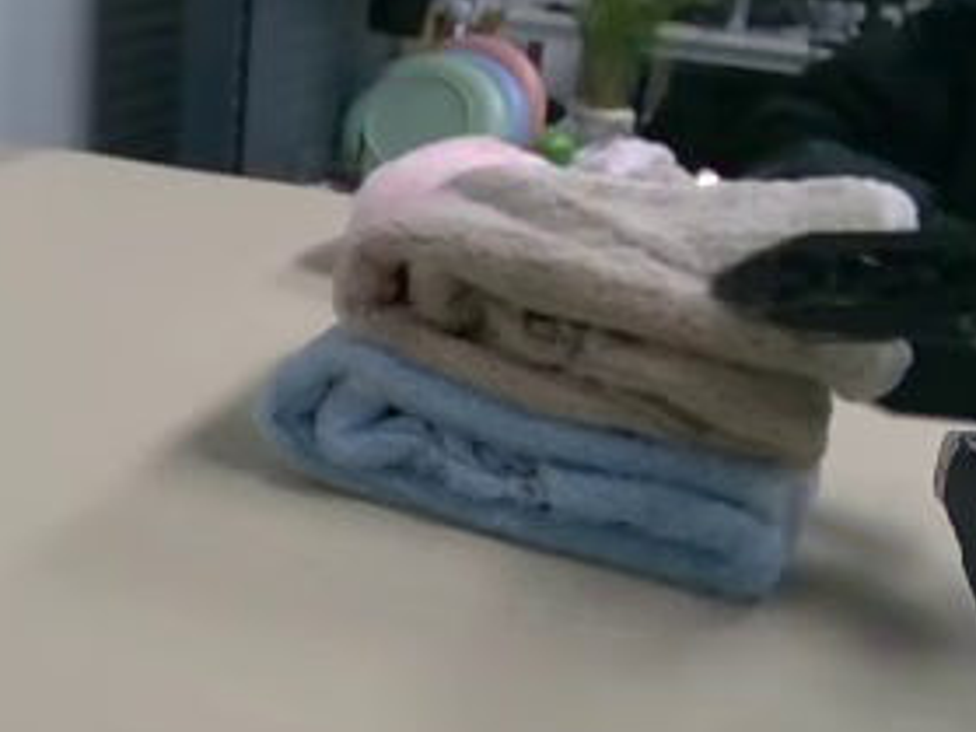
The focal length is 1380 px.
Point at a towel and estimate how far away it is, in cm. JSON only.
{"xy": [358, 418], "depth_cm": 39.6}
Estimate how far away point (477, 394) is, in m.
0.390
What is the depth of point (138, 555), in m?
0.350
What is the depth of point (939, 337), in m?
0.328
